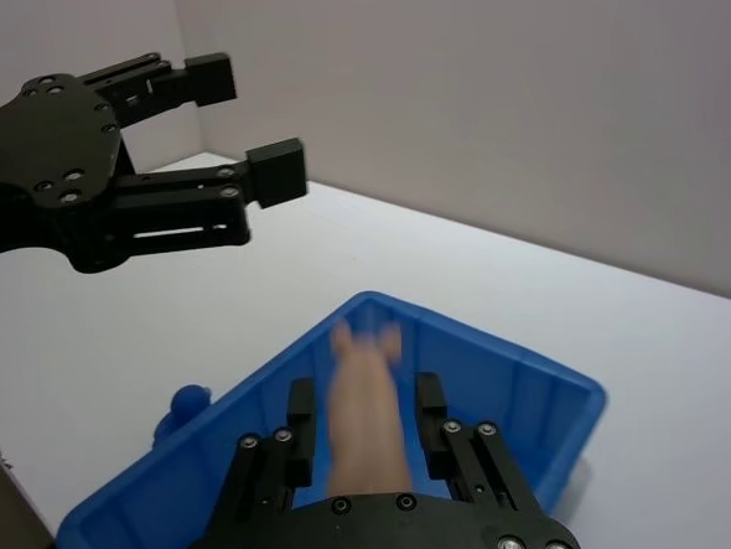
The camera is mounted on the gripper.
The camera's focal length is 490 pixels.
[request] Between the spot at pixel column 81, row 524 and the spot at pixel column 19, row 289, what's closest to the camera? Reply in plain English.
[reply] Looking at the spot at pixel column 81, row 524 and the spot at pixel column 19, row 289, the camera sits closer to the spot at pixel column 81, row 524.
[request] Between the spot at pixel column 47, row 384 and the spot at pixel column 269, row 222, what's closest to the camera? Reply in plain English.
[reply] Looking at the spot at pixel column 47, row 384 and the spot at pixel column 269, row 222, the camera sits closer to the spot at pixel column 47, row 384.
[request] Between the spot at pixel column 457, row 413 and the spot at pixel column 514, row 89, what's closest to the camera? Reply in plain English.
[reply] Looking at the spot at pixel column 457, row 413 and the spot at pixel column 514, row 89, the camera sits closer to the spot at pixel column 457, row 413.
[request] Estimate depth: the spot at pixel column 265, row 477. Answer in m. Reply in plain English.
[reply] The spot at pixel column 265, row 477 has a depth from the camera of 0.128 m.
